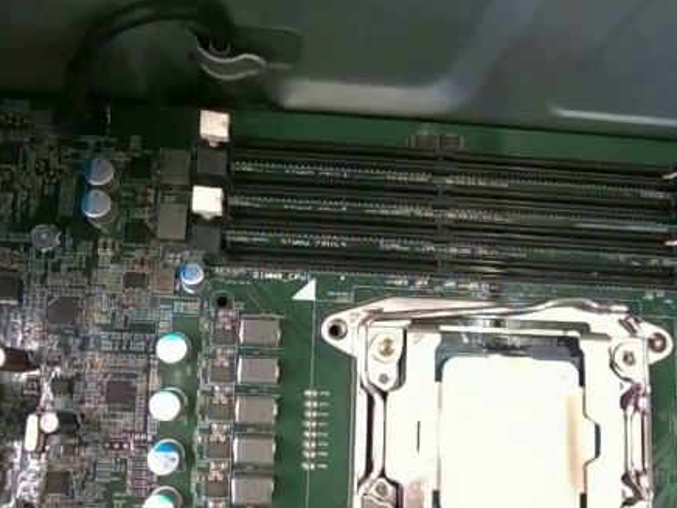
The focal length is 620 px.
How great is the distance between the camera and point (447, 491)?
0.518 ft

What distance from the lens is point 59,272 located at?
165 mm

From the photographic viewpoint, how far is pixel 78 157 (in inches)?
6.78

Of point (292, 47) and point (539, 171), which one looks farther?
point (539, 171)

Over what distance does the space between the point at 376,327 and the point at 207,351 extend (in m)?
0.047

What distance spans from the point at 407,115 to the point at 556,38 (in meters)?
0.050

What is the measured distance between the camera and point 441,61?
0.539 feet

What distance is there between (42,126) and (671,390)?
196 mm

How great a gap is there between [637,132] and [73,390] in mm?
181

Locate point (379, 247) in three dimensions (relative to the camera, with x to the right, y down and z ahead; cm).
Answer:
(1.2, -0.2, 17.6)

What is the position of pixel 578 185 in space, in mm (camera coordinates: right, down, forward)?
(71, -20, 187)

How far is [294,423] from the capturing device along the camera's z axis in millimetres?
164

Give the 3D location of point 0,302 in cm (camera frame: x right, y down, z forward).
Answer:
(-9.2, 1.3, 16.1)

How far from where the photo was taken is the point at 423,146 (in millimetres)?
184

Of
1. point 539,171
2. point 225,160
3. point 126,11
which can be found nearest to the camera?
point 126,11

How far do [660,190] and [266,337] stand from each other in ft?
0.410

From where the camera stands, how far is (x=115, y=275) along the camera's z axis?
166 millimetres

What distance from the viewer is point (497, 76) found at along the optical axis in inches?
6.61

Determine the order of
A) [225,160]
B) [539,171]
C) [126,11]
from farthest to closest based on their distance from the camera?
[539,171] → [225,160] → [126,11]

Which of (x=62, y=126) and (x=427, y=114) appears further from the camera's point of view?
(x=427, y=114)

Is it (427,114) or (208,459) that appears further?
(427,114)

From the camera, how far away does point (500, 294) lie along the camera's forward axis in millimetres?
177

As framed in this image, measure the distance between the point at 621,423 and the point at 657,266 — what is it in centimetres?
4.8
